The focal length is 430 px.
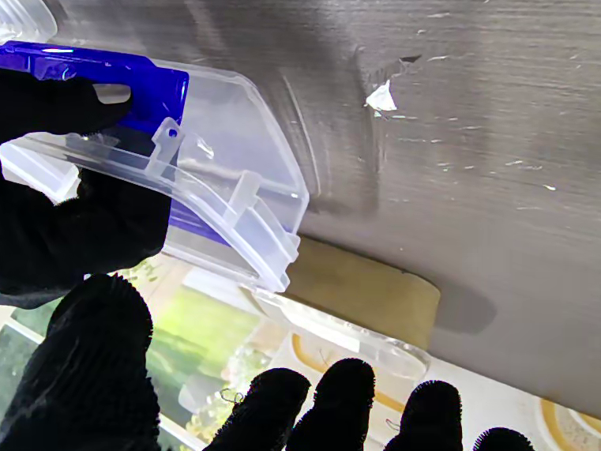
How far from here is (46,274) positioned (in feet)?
0.50

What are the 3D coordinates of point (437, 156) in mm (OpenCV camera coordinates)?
(61, -30, 200)

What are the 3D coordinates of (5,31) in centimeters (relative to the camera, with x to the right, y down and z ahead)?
(-17.8, -11.7, 25.3)

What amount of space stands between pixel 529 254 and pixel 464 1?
149 mm

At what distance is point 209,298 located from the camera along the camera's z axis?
0.63 m

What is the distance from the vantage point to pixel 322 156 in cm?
24.1

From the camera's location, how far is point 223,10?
17.9 cm

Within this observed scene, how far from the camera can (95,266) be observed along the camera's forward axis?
162 mm

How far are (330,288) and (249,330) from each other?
0.28m

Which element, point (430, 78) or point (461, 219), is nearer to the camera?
point (430, 78)

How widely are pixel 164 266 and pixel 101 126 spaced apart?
56.5 cm

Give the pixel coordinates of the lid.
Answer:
(223, 174)

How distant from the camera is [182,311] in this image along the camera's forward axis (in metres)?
0.63

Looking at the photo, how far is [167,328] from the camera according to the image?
0.62m

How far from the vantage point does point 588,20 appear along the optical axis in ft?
0.41

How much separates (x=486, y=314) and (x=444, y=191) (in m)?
0.15

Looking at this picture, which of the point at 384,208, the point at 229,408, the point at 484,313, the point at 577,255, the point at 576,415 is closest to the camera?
the point at 577,255

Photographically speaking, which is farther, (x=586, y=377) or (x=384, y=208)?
(x=586, y=377)
